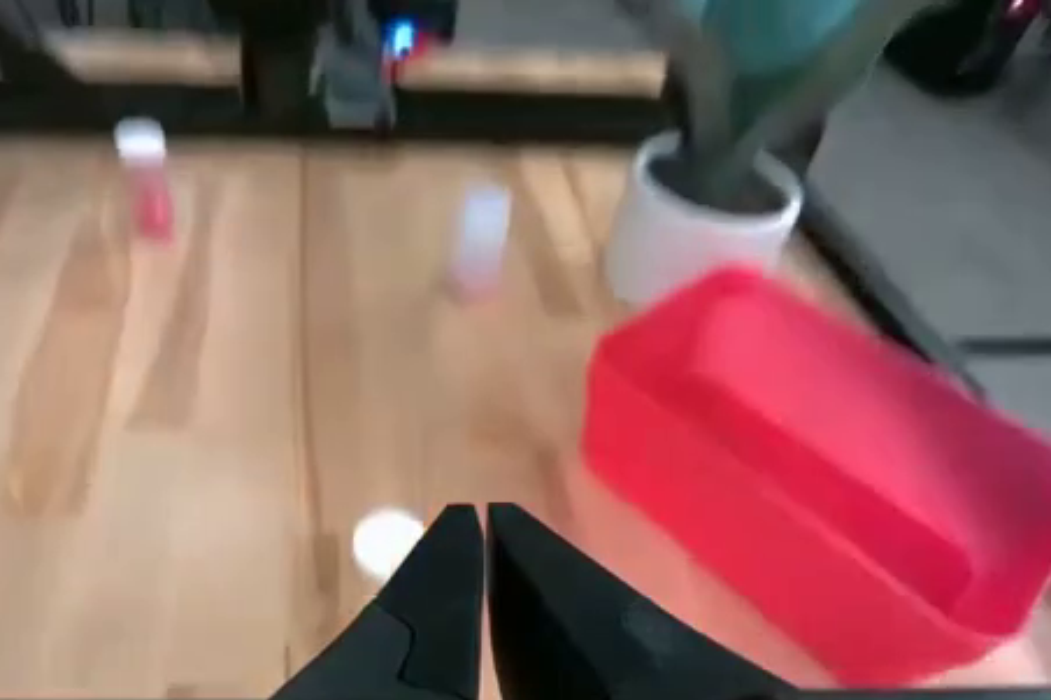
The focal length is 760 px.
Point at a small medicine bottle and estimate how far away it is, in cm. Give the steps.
Position in the image: (136, 136)
Opposite edges: (137, 120), (153, 237)
Size in the image = sqrt((153 - 137)^2 + (237 - 120)^2) = 118 px
Real size ≈ 6.9 cm
Depth = focal length * real size / size in the image = 760 * 6.9 / 118 = 44.4 cm
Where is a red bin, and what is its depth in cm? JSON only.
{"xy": [870, 501], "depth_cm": 37.2}
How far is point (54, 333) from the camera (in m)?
0.405
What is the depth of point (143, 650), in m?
0.290
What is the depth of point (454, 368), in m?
0.414
